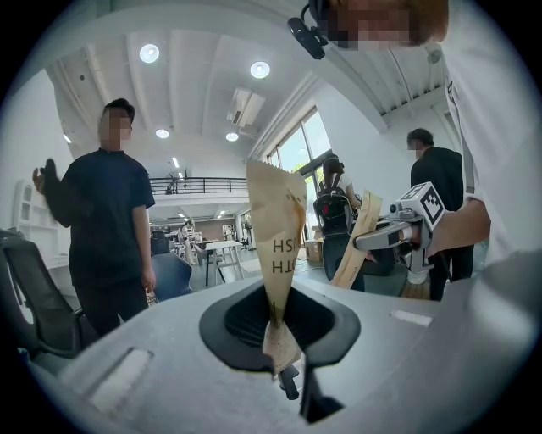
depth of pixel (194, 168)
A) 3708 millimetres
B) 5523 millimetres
B
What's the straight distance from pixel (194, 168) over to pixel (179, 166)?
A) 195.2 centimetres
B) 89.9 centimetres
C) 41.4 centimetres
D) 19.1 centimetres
B
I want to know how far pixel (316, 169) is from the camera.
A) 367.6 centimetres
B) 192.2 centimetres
A
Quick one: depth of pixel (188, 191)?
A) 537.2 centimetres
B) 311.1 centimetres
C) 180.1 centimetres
A
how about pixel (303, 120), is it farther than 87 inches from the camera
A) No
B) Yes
B
